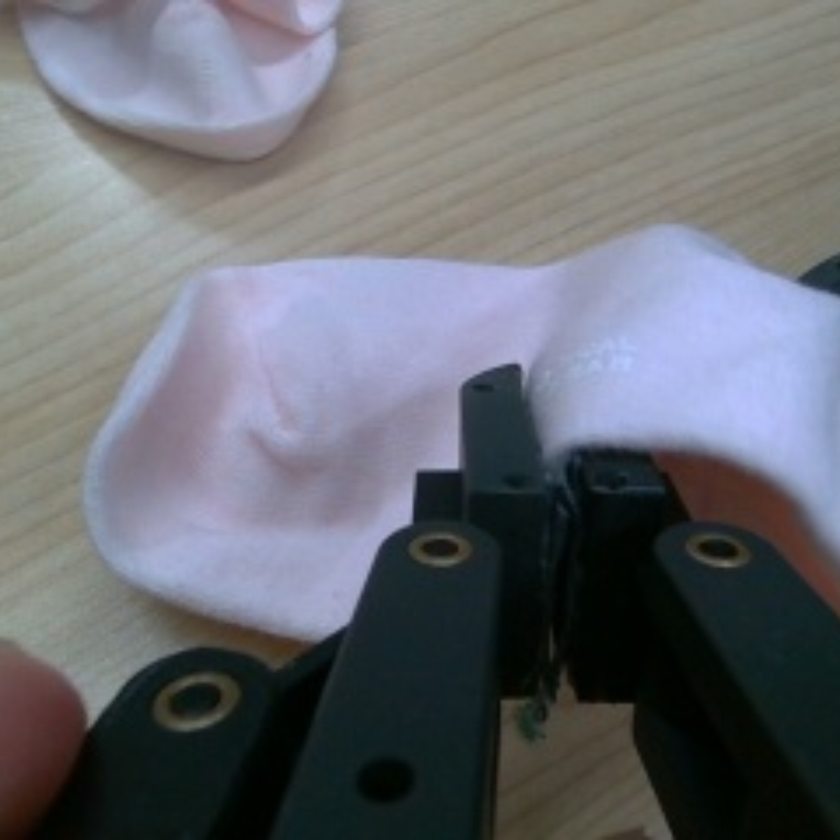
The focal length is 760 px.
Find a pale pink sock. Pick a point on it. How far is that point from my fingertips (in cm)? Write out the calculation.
Where the fingertips would meet: pixel (524, 463), depth ~ 11.2 cm
Pale pink sock: pixel (201, 75), depth ~ 15.2 cm
Ahead = object depth - fingertip depth = 15.2 - 11.2 = 4.0 cm
Right of the fingertips ~ -6.1 cm
Down from the fingertips ~ -7.6 cm
Total distance = sqrt(ahead**2 + right**2 + down**2) = sqrt(4.0**2 + (-6.1)**2 + (-7.6)**2) = 10.5 cm
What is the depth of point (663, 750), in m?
0.069
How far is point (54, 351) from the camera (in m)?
0.128
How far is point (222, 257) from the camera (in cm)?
14.3
